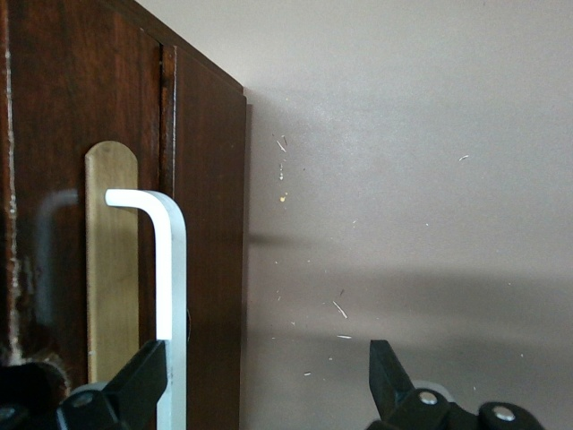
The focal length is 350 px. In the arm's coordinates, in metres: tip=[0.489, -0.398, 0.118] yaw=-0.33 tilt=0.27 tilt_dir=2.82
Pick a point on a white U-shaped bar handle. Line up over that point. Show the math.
White U-shaped bar handle: at (166, 215)
Going straight down, the gripper lands at: (317, 281)
Offset right in the image ≈ -0.032 m
Offset up in the image ≈ 0.066 m
Image right, in the arm's axes = (cos(yaw), sin(yaw)) = (cos(-0.33), sin(-0.33)) = (0.946, -0.324)
Image up, in the arm's axes = (-sin(yaw), cos(yaw)) = (0.324, 0.946)
Move = offset right × image right + offset up × image up = -0.032 × (0.946, -0.324) + 0.066 × (0.324, 0.946) = (-0.009, 0.073) m
Target = tip + move = (0.489, -0.398) + (-0.009, 0.073) = (0.480, -0.325) m
Distance to move = √((-0.009)² + 0.073²) = 0.074 m
Already lined up (within 0.02 m)? 0.074 ≥ 0.02, so no
